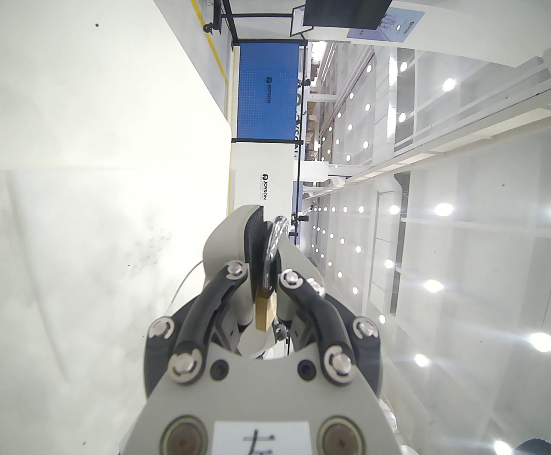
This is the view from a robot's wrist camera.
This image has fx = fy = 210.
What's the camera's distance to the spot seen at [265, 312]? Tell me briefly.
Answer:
Its depth is about 0.12 m.
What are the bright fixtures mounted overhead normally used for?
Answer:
Illuminating the indoor space.
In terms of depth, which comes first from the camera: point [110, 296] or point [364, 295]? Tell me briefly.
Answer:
Point [110, 296] sits closer.
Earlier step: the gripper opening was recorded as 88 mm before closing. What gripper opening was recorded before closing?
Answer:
The recorded gripper opening was 88 mm.
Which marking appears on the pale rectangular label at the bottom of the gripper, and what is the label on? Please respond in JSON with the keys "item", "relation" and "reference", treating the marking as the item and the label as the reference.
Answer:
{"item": "dark handwritten-style character", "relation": "on", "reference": "white label"}
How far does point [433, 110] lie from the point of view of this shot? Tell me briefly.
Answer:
That's 3.28 m.
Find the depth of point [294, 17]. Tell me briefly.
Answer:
About 2.14 m from the camera.
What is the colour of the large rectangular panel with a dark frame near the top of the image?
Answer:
The large rectangular panel is blue.
